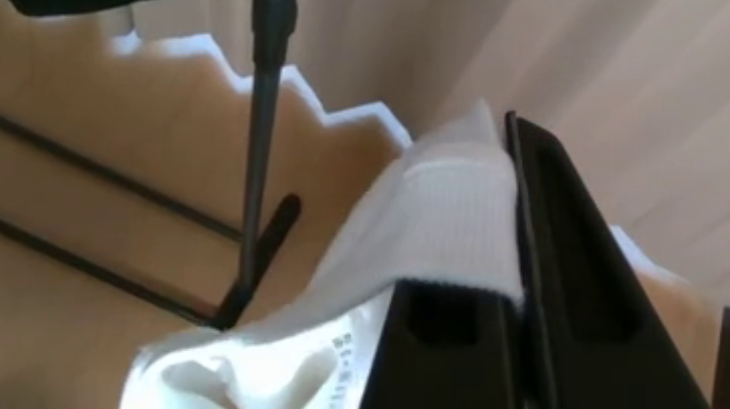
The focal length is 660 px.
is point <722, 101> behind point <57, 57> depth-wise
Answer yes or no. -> no
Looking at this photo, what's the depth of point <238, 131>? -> roughly 1.35 m
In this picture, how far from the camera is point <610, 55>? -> roughly 0.96 m
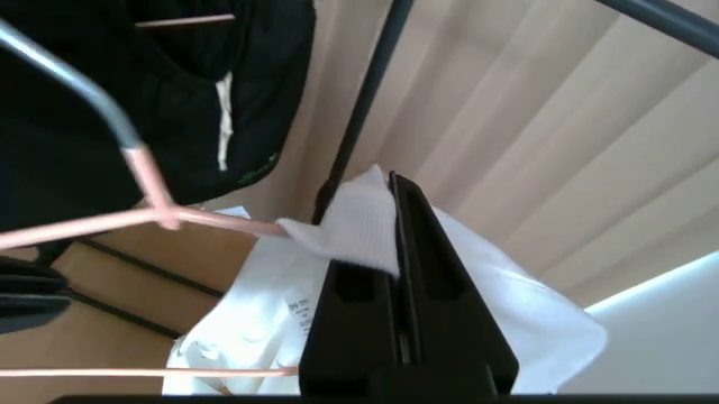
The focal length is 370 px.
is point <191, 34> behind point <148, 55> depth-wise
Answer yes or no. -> yes
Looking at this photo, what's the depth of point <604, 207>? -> roughly 0.96 m
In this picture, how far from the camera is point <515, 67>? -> roughly 0.77 m
